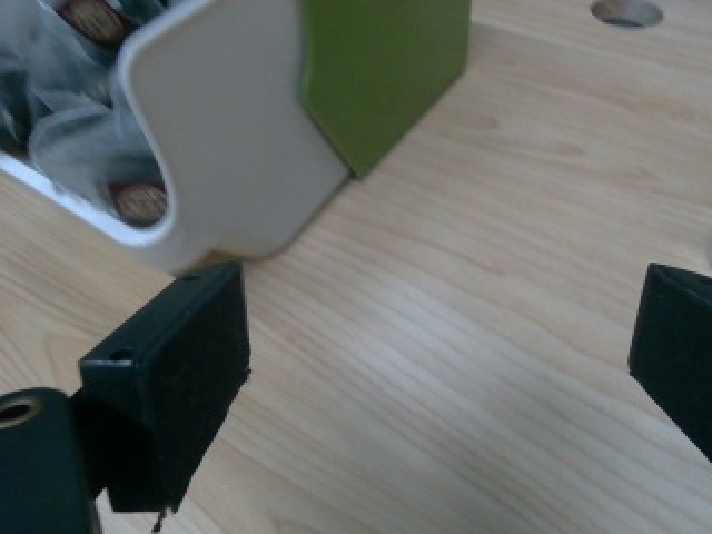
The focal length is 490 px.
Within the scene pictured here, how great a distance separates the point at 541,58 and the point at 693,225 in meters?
0.153

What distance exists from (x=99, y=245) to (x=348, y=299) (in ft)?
0.419

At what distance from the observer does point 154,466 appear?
0.218 feet

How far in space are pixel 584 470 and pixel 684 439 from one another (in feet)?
0.124

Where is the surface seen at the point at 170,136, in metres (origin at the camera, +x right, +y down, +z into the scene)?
(-0.054, -0.038, 0.146)

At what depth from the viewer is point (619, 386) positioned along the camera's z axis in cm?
17.2

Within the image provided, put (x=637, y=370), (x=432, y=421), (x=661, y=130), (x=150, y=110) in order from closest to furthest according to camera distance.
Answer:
(x=637, y=370)
(x=150, y=110)
(x=432, y=421)
(x=661, y=130)

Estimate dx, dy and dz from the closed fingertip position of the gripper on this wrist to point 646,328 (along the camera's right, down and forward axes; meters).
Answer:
(0.037, 0.005, -0.026)

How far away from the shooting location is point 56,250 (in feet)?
0.798

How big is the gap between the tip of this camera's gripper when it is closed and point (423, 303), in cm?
9.3

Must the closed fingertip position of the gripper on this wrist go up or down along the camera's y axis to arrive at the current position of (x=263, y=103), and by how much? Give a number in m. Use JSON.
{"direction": "up", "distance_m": 0.064}

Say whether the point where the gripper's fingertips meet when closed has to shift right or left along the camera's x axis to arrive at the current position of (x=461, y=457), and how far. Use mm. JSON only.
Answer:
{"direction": "right", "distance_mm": 20}

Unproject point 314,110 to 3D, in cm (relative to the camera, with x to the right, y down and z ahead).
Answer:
(-1.6, -6.2, 19.4)

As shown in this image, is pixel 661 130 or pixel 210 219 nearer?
pixel 210 219

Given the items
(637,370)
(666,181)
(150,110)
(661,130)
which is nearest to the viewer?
(637,370)

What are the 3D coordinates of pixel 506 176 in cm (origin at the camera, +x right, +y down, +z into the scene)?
(7.7, -4.6, 24.3)

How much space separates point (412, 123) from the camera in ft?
0.886

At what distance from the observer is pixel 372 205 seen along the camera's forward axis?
24.0 cm

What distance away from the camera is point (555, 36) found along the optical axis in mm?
320

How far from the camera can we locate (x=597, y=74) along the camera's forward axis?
29.0cm

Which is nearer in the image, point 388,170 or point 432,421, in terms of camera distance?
point 432,421

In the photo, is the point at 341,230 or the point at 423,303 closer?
the point at 423,303

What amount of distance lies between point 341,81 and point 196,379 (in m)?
0.156

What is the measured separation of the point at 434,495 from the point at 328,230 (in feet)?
0.412

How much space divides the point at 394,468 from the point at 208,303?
112 mm

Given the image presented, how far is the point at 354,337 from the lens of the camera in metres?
0.197

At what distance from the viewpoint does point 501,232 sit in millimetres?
222
